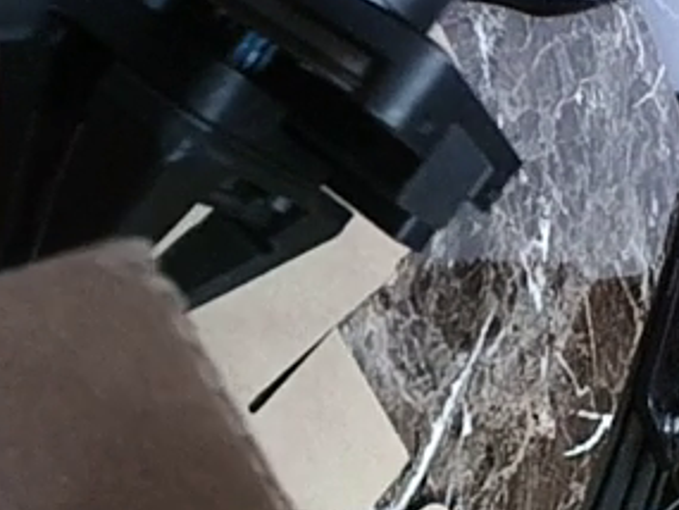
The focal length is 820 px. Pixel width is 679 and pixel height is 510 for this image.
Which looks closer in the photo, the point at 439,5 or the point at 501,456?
the point at 439,5

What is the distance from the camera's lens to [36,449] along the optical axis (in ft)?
0.224

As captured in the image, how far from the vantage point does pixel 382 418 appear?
264 millimetres

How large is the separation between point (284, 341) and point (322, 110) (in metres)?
0.118

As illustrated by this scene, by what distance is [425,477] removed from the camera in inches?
10.97

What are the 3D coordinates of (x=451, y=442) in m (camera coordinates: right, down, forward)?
(0.041, 0.068, 0.293)

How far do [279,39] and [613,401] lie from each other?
1.135 ft

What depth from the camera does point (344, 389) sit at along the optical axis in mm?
252

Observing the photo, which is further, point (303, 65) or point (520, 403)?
point (520, 403)

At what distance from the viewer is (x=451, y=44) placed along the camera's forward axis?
325 mm

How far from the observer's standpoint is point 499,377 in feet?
1.053

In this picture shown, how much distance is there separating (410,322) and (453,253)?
1.53 inches

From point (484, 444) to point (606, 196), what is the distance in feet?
0.584

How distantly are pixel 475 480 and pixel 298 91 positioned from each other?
8.50 inches

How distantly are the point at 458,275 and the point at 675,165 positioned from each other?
294 mm

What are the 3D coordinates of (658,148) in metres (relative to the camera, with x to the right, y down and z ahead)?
(0.209, -0.066, 0.504)

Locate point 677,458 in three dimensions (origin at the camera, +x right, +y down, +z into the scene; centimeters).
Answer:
(19.9, 11.9, 44.4)

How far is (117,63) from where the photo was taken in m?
0.121

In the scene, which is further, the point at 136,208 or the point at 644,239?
the point at 644,239

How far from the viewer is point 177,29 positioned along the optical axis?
121 mm

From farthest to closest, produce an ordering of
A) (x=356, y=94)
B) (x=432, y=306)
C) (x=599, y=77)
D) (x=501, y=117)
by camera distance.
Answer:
(x=599, y=77) → (x=501, y=117) → (x=432, y=306) → (x=356, y=94)

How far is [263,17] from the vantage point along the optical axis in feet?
0.370

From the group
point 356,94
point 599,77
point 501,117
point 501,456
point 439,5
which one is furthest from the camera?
point 599,77
